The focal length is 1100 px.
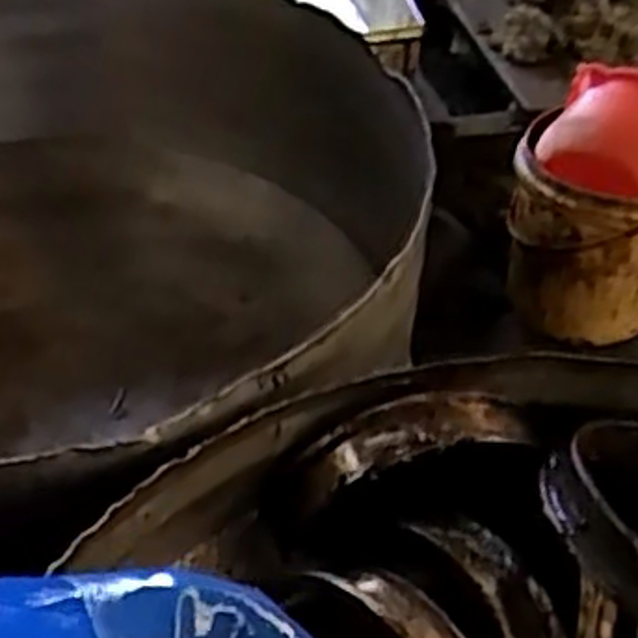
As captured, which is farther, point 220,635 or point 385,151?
point 385,151

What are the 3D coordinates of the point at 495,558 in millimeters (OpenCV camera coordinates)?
(84, 115, 528)

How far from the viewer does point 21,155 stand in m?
1.059

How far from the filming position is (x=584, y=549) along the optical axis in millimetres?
510

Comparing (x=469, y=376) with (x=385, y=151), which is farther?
(x=385, y=151)

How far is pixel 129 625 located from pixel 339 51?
609 mm

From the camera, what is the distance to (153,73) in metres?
1.019

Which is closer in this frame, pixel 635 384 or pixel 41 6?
pixel 635 384

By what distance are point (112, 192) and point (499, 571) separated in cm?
65.4

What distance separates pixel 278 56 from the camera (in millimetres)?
937

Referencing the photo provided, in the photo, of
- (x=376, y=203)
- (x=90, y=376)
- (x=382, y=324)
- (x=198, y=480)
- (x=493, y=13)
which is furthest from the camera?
(x=493, y=13)

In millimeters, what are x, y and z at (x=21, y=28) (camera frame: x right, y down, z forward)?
(-273, -265, 1006)

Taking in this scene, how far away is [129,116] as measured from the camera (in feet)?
3.424

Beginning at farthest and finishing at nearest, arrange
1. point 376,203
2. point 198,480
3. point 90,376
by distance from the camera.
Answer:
point 376,203 > point 90,376 > point 198,480

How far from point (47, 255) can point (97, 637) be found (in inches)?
27.06

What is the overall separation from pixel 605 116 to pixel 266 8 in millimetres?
311

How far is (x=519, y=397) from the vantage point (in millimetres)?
617

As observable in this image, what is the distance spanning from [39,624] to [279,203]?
0.696m

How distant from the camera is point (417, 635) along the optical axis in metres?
0.485

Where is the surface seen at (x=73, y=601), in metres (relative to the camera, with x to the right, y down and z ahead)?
(-0.084, 0.096, 0.362)

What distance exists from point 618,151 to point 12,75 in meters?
0.550

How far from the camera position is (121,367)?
851 mm

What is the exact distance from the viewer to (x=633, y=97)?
3.254 ft
